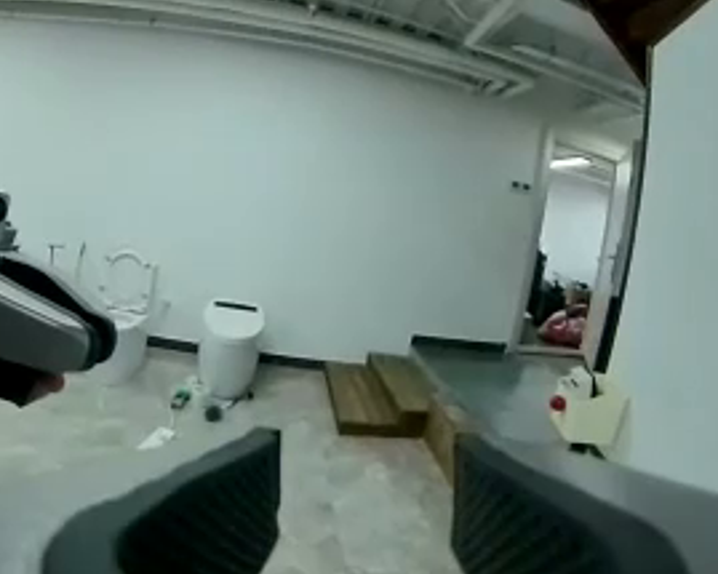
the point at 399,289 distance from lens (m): 3.22
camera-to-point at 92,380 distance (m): 2.21
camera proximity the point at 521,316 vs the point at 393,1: point at 393,1
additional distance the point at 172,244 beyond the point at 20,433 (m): 1.31
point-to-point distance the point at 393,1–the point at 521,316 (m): 2.81
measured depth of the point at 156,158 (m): 2.71
